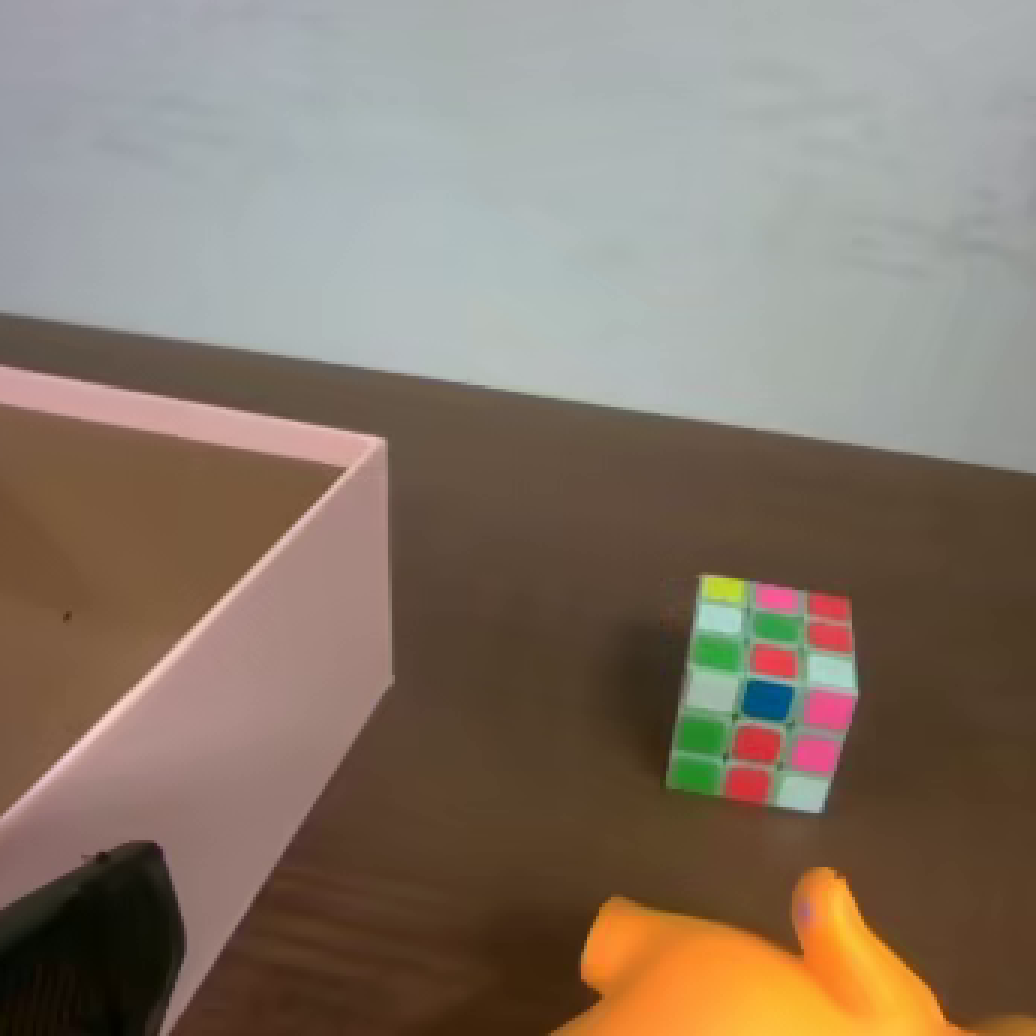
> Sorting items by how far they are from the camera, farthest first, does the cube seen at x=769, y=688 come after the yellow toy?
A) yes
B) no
B
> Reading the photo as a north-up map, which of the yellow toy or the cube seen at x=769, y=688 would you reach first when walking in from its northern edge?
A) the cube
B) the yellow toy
A
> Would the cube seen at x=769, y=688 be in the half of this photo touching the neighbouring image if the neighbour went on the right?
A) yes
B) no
A
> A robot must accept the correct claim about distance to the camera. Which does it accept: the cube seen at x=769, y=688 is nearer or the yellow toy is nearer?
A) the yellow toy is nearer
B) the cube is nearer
A
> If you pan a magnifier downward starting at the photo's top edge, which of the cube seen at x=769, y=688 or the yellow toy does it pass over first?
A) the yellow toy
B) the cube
B
